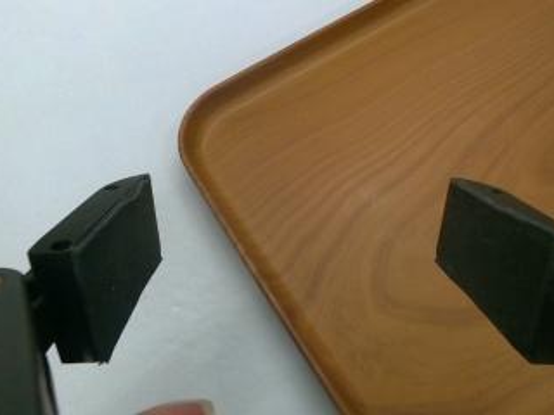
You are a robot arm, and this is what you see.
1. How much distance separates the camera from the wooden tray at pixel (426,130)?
7.1 inches
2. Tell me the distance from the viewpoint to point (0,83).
8.7 inches
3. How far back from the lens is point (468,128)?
7.0 inches
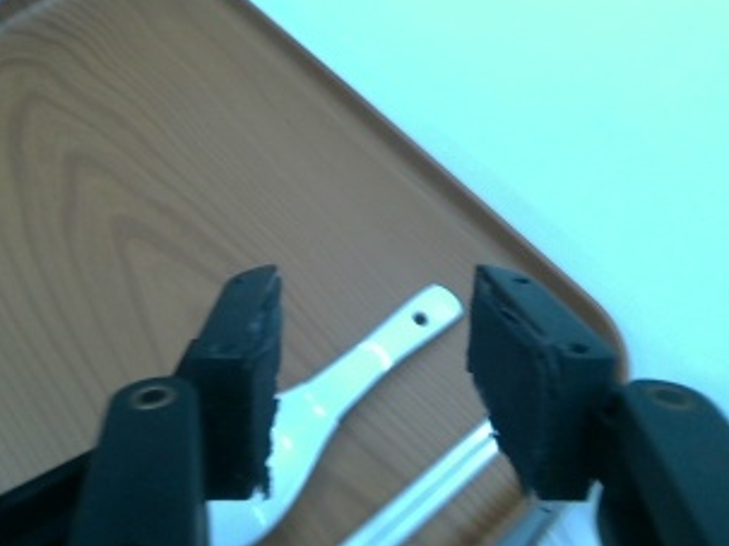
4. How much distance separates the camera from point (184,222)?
9.3 inches
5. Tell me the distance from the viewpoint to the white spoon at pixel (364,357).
7.7 inches
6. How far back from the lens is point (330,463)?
7.6 inches
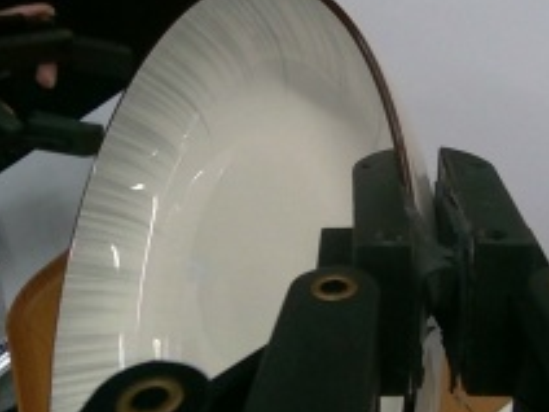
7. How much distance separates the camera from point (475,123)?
14.2 inches
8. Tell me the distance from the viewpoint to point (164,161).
9.3 inches
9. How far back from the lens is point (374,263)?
3.0 inches
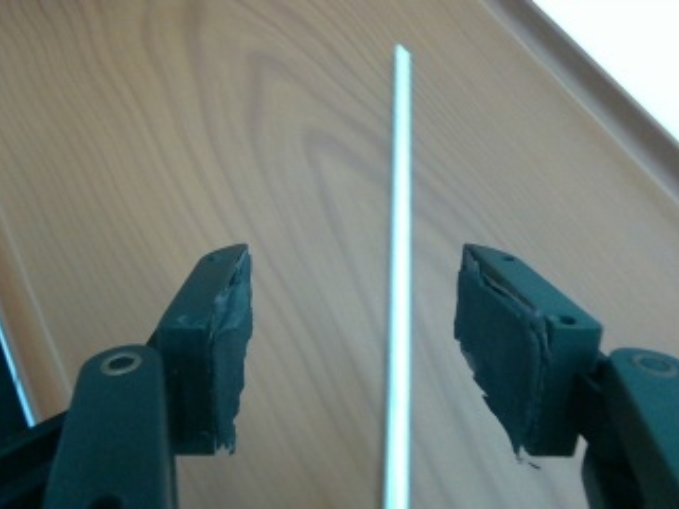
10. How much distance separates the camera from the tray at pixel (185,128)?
7.9 inches
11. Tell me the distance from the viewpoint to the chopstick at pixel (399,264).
7.2 inches
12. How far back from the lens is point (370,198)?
7.6 inches
